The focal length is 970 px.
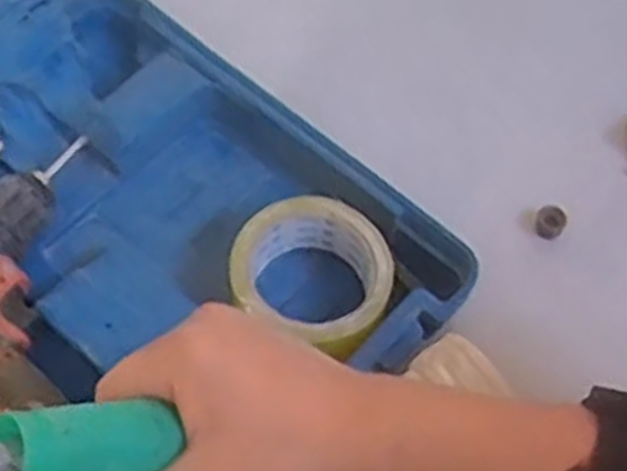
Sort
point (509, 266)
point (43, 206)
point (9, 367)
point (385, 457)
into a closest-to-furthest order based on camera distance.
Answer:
point (385, 457), point (9, 367), point (43, 206), point (509, 266)

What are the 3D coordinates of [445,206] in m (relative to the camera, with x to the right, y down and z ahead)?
(0.098, -0.021, 0.714)

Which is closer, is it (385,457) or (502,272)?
(385,457)

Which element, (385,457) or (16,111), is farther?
(16,111)

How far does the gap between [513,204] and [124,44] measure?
31.1 cm

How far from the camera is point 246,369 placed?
0.357m

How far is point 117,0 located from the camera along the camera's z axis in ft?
2.333

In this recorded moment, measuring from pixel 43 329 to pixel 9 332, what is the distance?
2.0 cm

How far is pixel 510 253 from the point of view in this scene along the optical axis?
694mm

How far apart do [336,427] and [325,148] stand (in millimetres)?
324

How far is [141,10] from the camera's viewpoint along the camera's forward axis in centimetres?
70.4

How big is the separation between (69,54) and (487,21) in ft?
1.147

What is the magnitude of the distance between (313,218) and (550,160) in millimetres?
192

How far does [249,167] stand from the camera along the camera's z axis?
2.215 ft

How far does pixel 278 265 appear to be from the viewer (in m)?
0.668

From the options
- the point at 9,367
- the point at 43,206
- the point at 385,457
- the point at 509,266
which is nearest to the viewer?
the point at 385,457

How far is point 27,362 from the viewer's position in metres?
0.571

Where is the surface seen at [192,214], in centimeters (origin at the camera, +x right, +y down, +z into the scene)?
(-8.4, -1.5, 67.3)

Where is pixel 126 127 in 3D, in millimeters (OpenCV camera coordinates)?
(-127, -73, 661)

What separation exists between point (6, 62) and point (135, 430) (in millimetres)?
411

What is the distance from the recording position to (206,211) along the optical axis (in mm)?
672

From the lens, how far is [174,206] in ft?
2.211
